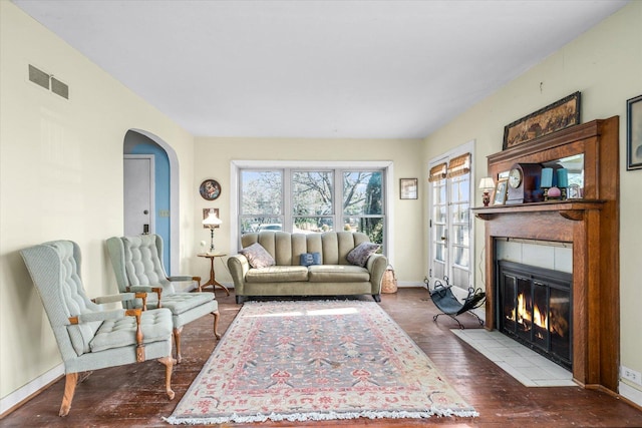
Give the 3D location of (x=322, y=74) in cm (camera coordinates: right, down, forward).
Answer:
(2, -139, 356)

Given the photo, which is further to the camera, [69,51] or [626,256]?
[69,51]

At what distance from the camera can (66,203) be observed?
2936 mm

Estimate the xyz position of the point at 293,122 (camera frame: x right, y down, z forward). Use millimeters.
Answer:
(-414, -1370, 5355)

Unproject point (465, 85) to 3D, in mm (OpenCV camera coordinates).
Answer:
(1585, -1404, 3900)

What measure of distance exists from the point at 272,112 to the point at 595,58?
3.47 m

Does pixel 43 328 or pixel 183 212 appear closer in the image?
pixel 43 328

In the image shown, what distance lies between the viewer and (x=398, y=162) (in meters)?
6.47

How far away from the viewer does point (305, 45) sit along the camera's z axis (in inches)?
117

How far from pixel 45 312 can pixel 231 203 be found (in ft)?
12.8

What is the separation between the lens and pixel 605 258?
2.54 m

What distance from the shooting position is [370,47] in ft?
9.88

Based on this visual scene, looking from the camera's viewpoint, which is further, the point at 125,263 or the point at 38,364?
the point at 125,263

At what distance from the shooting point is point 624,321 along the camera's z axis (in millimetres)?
2426

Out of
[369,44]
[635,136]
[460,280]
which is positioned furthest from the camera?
[460,280]

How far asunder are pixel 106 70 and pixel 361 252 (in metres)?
4.00

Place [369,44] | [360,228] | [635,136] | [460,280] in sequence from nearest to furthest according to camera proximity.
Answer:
1. [635,136]
2. [369,44]
3. [460,280]
4. [360,228]

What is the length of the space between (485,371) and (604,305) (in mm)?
984

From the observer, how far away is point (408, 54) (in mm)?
3146

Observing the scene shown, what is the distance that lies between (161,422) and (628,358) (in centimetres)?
306

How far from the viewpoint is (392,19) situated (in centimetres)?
259

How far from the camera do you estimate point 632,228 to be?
7.79 feet

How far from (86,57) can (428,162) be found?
5032 millimetres
